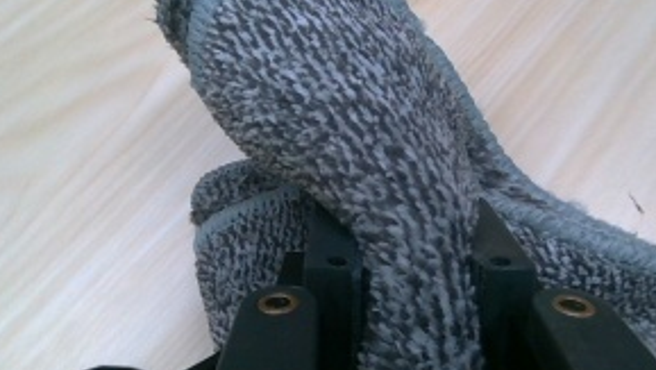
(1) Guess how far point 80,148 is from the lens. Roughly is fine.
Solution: 166 millimeters
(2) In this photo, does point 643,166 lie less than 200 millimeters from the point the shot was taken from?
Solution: Yep
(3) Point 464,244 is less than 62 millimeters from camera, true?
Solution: Nope
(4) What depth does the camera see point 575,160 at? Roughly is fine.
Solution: 157 millimeters
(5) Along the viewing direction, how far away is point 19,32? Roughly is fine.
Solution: 193 millimeters
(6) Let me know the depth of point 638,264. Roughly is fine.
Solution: 100 millimeters
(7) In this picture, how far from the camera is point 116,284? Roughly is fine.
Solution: 143 millimeters
